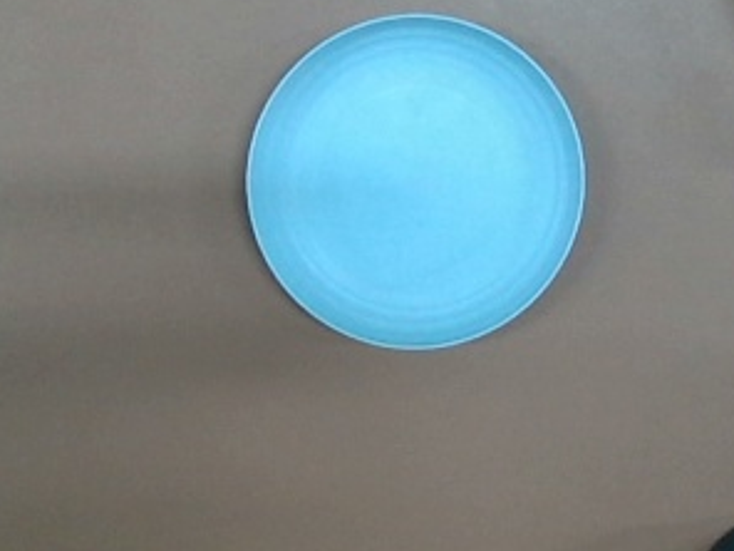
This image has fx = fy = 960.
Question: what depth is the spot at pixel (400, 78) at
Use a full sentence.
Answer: Looking through the camera, the spot at pixel (400, 78) is about 574 mm away.

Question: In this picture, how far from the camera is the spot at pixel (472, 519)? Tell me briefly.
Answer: The depth of the spot at pixel (472, 519) is 639 mm.

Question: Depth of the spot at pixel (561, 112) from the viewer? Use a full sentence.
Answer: The image puts the spot at pixel (561, 112) at a depth of 567 mm.

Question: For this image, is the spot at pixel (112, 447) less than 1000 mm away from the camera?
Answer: yes

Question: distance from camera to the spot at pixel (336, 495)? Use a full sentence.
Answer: The range from the camera to the spot at pixel (336, 495) is 638 mm.

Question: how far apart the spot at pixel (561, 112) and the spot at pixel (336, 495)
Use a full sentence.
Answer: The spot at pixel (561, 112) and the spot at pixel (336, 495) sit about 286 mm from each other.

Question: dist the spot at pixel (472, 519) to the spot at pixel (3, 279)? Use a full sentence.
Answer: Measured point to point, the spot at pixel (472, 519) and the spot at pixel (3, 279) are 341 mm apart.

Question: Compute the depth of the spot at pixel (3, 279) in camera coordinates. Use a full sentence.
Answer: Relative to the camera, the spot at pixel (3, 279) sits at a depth of 613 mm.

